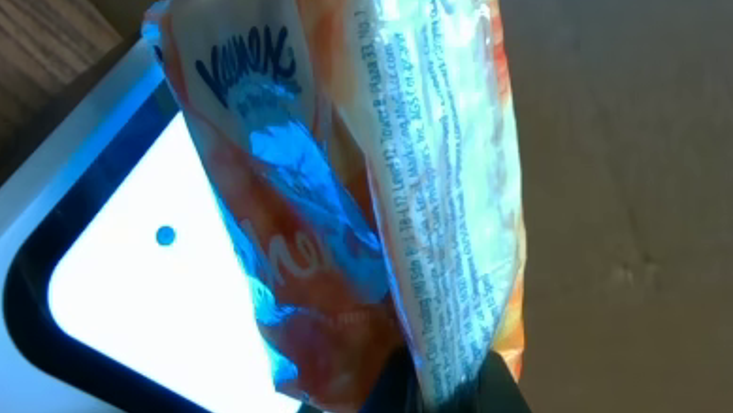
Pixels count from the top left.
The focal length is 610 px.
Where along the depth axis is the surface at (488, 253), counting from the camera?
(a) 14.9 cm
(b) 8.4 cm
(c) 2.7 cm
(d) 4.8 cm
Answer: (b)
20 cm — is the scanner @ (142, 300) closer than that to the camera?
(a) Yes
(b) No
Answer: (a)
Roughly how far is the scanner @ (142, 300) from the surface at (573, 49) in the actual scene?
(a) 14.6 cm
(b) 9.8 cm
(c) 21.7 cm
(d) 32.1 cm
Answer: (a)
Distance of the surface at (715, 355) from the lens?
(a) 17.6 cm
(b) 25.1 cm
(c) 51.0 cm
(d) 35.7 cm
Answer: (b)
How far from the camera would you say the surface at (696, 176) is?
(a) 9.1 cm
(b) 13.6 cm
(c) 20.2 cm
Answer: (c)
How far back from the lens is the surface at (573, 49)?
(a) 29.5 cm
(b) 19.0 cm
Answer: (b)
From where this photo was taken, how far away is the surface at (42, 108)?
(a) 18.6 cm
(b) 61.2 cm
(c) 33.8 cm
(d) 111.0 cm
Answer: (a)
